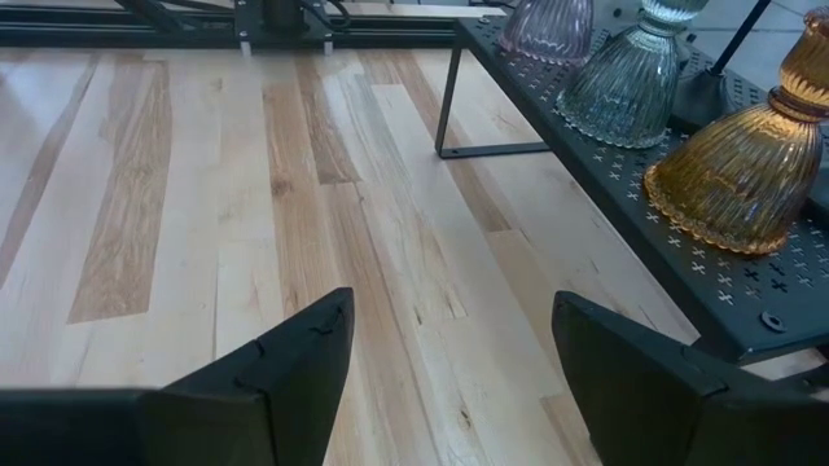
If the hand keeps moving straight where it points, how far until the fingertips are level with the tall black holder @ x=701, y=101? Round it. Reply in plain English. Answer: Estimated 19 cm.
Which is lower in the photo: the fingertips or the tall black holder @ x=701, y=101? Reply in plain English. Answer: The fingertips are lower in the photo.
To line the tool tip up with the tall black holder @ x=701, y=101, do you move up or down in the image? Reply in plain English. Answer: The answer is up.
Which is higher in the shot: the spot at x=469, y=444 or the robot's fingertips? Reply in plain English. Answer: The robot's fingertips are higher in the shot.
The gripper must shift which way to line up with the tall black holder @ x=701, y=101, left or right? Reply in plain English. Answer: Hmm, right.
